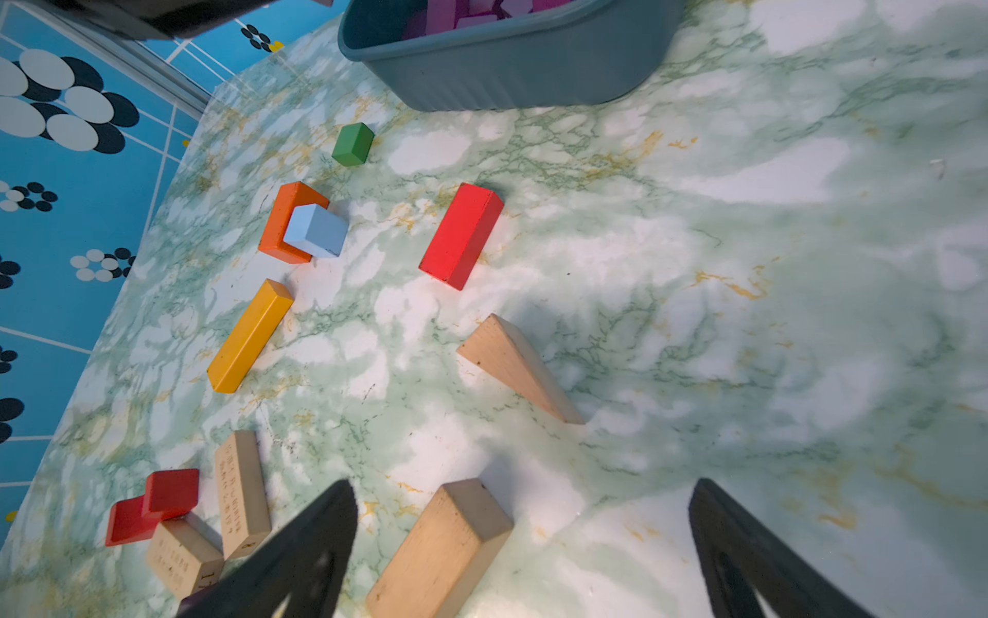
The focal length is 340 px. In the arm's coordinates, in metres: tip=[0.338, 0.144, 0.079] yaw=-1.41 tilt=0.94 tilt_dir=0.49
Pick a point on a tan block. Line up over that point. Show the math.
Tan block: at (437, 567)
Spot straight below the gripper: (579, 484)
Offset right in the image ~ -0.053 m
Offset up in the image ~ -0.029 m
Image right, in the arm's axes = (cos(yaw), sin(yaw)) = (cos(-1.41), sin(-1.41)) = (0.160, -0.987)
Image up, in the arm's axes = (-sin(yaw), cos(yaw)) = (0.987, 0.160)
Move = offset right * image right + offset up * image up = -0.053 * (0.160, -0.987) + (-0.029) * (0.987, 0.160) = (-0.037, 0.048) m
New position = tip + move = (0.338, 0.144) + (-0.037, 0.048) = (0.301, 0.192) m
Length of the move = sqrt((-0.037)**2 + 0.048**2) = 0.061 m
Lined up before the move (within 0.02 m)? 0.061 >= 0.02, so no
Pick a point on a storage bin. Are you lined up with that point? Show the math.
Storage bin: at (574, 54)
Spot straight below the gripper: (579, 484)
Offset right in the image ~ 0.023 m
Offset up in the image ~ 0.187 m
Image right, in the arm's axes = (cos(yaw), sin(yaw)) = (cos(-1.41), sin(-1.41)) = (0.160, -0.987)
Image up, in the arm's axes = (-sin(yaw), cos(yaw)) = (0.987, 0.160)
Move = offset right * image right + offset up * image up = 0.023 * (0.160, -0.987) + 0.187 * (0.987, 0.160) = (0.188, 0.007) m
New position = tip + move = (0.338, 0.144) + (0.188, 0.007) = (0.526, 0.151) m
Length of the move = sqrt(0.188**2 + 0.007**2) = 0.188 m
Lined up (within 0.02 m)? 0.188 >= 0.02, so no
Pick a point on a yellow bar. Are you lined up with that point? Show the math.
Yellow bar: at (272, 301)
Spot straight below the gripper: (579, 484)
Offset right in the image ~ -0.242 m
Offset up in the image ~ 0.118 m
Image right, in the arm's axes = (cos(yaw), sin(yaw)) = (cos(-1.41), sin(-1.41)) = (0.160, -0.987)
Image up, in the arm's axes = (-sin(yaw), cos(yaw)) = (0.987, 0.160)
Move = offset right * image right + offset up * image up = -0.242 * (0.160, -0.987) + 0.118 * (0.987, 0.160) = (0.078, 0.258) m
New position = tip + move = (0.338, 0.144) + (0.078, 0.258) = (0.416, 0.402) m
Length of the move = sqrt(0.078**2 + 0.258**2) = 0.270 m
Lined up (within 0.02 m)? 0.270 >= 0.02, so no
